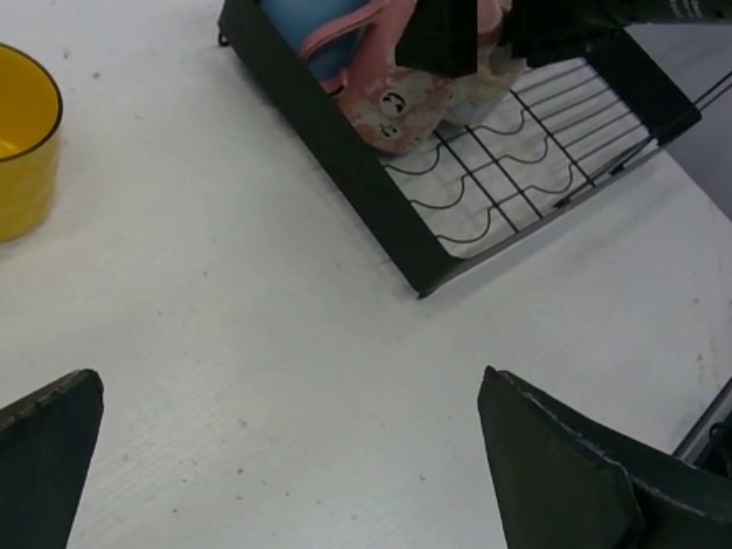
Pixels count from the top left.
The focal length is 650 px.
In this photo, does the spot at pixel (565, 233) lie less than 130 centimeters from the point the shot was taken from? Yes
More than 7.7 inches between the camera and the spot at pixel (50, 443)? No
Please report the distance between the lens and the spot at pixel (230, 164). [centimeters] 48.7 centimeters
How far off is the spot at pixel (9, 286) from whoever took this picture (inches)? 14.6 inches
